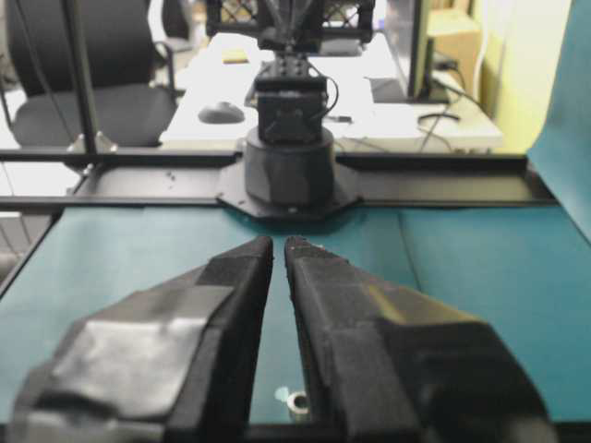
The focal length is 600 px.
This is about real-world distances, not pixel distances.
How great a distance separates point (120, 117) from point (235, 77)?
502 millimetres

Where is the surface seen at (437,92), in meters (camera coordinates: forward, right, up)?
(1.210, 0.293, 0.277)

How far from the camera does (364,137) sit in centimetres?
98.5

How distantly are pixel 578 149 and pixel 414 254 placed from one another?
213 millimetres

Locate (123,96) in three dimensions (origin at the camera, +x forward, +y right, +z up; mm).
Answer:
(1801, -505, 402)

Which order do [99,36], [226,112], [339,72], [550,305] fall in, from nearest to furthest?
[550,305], [226,112], [339,72], [99,36]

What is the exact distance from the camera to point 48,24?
5.547ft

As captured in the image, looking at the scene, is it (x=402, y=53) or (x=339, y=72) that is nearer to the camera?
(x=402, y=53)

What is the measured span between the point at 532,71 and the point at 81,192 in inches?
58.44

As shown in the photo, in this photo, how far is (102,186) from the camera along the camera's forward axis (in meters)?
0.740

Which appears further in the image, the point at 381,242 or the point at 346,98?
the point at 346,98

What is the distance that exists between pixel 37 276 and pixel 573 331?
1.594 ft

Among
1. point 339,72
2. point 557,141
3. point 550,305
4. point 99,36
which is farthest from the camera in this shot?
point 99,36

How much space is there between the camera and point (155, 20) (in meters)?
2.262

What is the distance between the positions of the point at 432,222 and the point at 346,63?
831 millimetres

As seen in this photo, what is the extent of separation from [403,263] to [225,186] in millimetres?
230

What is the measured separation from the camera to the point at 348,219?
2.147ft

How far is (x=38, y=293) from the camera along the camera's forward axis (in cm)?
55.3

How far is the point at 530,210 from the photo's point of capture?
683mm

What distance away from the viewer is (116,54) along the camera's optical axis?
1787 millimetres

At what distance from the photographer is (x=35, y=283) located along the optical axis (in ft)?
1.854

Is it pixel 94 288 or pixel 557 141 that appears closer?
pixel 94 288

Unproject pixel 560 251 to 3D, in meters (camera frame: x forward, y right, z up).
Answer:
(0.606, 0.272, -0.022)
